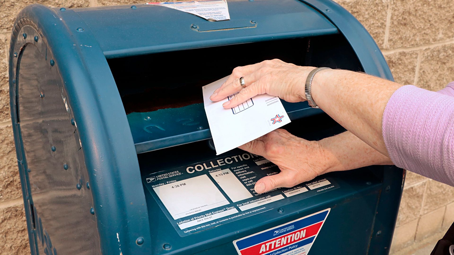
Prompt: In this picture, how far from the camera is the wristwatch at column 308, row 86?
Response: 0.992 m.

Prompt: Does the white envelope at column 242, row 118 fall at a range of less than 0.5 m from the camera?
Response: No

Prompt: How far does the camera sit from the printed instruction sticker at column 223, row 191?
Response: Approximately 1.017 m.

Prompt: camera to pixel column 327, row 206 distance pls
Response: The camera is 1.018 m from pixel column 327, row 206.

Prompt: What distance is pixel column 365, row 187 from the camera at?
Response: Around 1.067 m.

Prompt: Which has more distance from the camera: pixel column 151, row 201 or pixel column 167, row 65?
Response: Pixel column 167, row 65 is farther.

